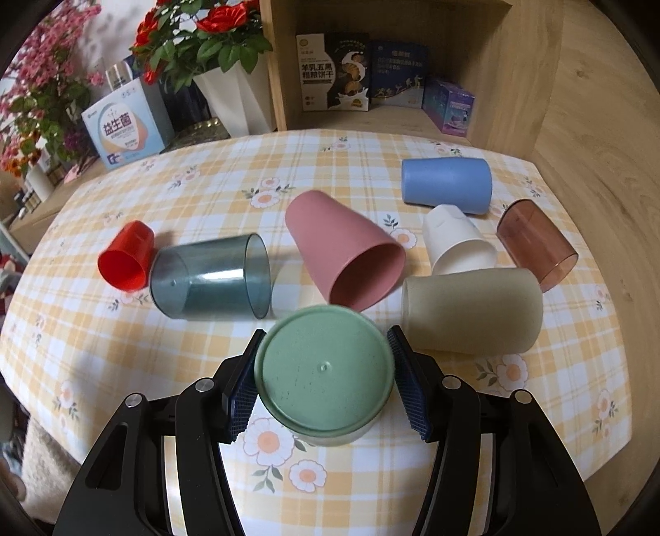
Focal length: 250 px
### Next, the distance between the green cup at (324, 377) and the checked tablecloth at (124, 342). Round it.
About 10 inches

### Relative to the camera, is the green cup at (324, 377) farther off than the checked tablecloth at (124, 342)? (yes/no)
No

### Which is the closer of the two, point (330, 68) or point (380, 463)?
Point (380, 463)

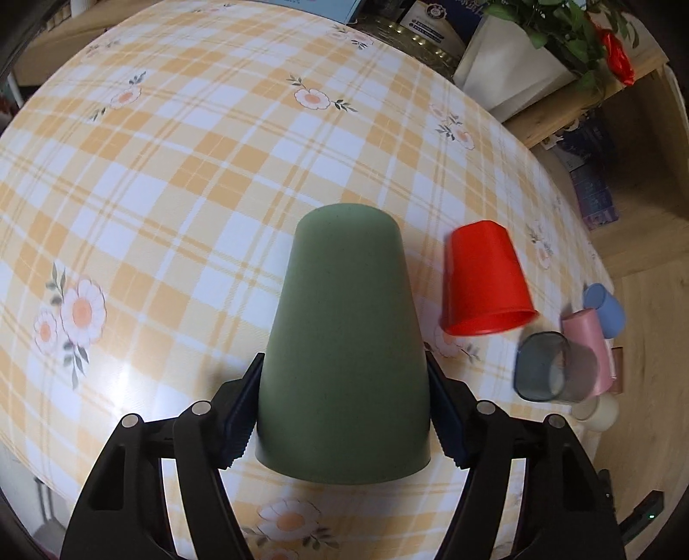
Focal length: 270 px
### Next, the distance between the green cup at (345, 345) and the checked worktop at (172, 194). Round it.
About 5 inches

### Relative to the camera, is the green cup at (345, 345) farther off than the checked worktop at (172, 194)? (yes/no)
No

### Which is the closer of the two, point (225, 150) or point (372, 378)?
Point (372, 378)

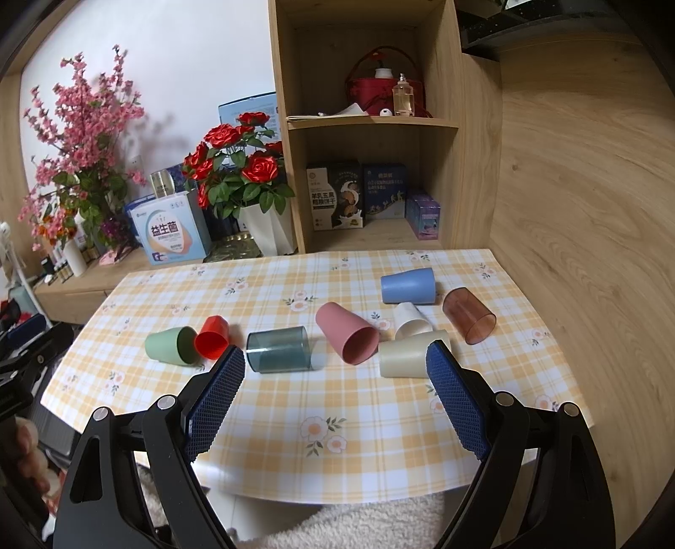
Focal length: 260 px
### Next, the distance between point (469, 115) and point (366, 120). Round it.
About 10 inches

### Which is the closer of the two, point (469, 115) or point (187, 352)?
Point (187, 352)

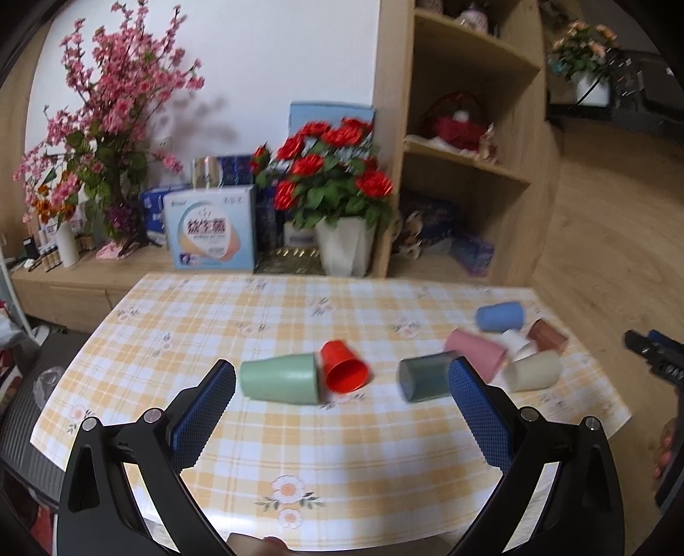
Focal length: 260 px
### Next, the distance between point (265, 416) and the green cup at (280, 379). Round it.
About 3 inches

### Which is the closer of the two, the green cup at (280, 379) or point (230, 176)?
The green cup at (280, 379)

